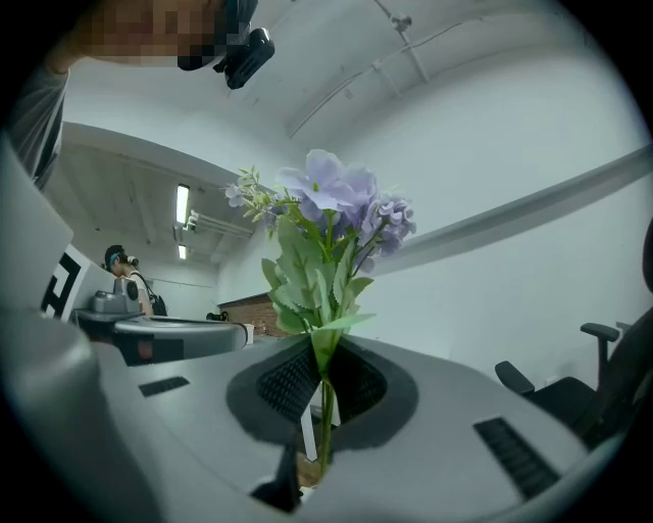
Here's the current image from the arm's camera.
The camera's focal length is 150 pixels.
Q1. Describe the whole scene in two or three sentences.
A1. A wide-angle, fisheye view shows a bunch of purple flowers with green leaves held upright in the middle of a grey gripper. Behind it is a white-walled room with ceiling lights, a black chair on the right and a person wearing a cap in the background on the left. Part of another person is visible at the top left, close to the camera.

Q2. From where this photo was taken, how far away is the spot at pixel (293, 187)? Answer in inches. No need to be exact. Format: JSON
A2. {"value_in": 4}

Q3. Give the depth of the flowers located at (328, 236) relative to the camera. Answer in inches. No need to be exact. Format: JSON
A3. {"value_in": 4}

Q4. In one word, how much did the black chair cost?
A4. Unknown

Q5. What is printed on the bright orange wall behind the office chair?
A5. Nothing visible; the wall is white.

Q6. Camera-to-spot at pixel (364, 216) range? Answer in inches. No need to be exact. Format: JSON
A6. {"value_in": 4}

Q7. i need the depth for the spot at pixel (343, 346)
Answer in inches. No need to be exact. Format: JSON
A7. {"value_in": 3}

